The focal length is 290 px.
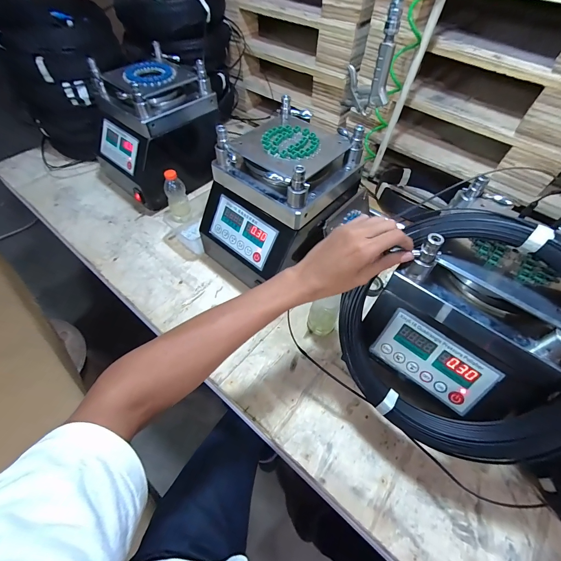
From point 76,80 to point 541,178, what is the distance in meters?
1.25

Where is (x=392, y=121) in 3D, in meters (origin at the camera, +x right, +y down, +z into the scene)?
(0.310, -0.439, 0.792)

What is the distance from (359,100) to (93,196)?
0.77 metres

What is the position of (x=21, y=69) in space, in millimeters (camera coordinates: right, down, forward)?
(-679, -555, 752)

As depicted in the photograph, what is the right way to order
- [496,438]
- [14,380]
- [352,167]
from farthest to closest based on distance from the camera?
[14,380] → [352,167] → [496,438]

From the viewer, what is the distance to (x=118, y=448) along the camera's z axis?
23.1cm

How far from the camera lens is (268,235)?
1.751 feet

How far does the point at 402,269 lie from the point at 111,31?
1108 millimetres

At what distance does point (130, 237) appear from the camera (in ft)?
2.47

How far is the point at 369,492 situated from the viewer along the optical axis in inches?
17.60

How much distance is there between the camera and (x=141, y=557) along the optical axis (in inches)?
17.18

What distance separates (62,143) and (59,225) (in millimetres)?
356

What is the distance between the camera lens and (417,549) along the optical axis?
41.0 centimetres

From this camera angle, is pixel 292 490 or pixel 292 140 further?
pixel 292 490

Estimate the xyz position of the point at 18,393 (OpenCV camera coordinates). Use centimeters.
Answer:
(-73.9, 31.8, 80.7)

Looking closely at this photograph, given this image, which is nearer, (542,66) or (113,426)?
(113,426)

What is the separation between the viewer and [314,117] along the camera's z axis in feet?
3.39

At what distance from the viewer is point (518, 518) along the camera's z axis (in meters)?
0.43

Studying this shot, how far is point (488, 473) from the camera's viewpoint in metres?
0.47

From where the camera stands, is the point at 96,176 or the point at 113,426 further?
the point at 96,176

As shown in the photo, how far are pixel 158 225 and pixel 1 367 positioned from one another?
56.9 cm

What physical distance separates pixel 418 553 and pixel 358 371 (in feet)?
0.87

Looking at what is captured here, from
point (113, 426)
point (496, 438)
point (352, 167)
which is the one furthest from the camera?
point (352, 167)
